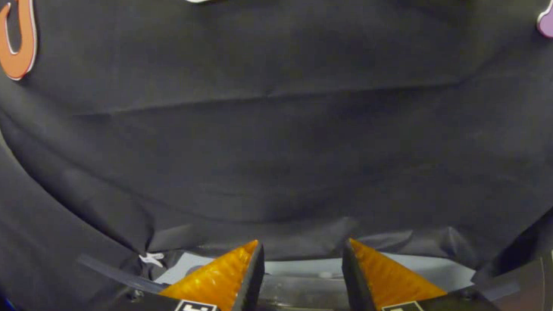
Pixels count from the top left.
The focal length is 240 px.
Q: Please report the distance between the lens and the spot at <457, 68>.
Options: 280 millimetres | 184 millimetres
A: 280 millimetres
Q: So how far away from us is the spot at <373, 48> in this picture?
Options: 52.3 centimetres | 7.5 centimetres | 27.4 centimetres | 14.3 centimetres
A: 27.4 centimetres
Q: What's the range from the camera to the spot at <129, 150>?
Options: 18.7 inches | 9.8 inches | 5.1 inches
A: 18.7 inches
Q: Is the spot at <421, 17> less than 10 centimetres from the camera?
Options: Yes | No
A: No
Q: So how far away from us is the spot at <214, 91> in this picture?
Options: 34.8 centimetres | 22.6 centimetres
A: 34.8 centimetres
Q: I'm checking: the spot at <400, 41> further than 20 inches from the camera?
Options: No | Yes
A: No
